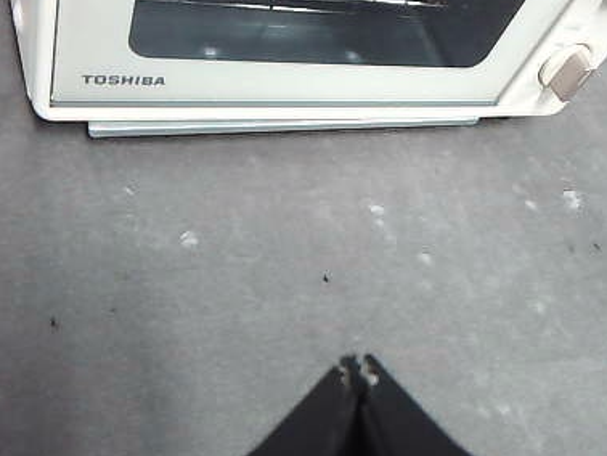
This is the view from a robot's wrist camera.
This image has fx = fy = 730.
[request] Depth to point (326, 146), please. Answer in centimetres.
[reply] 48.6 centimetres
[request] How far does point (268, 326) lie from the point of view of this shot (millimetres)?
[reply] 393 millimetres
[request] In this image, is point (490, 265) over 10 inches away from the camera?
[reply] yes
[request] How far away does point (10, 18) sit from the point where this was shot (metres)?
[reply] 0.465 metres
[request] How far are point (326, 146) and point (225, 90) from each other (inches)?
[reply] 3.6 inches
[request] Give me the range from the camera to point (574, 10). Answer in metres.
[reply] 0.441 metres
